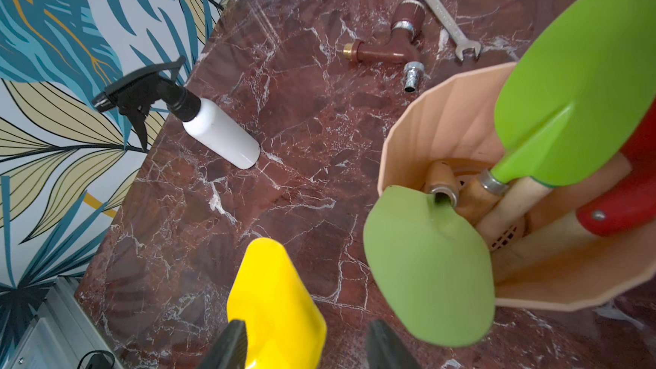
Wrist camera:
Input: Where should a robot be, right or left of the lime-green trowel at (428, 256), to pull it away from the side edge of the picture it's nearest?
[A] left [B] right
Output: [A]
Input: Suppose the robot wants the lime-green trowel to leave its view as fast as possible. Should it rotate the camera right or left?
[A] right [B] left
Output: [B]
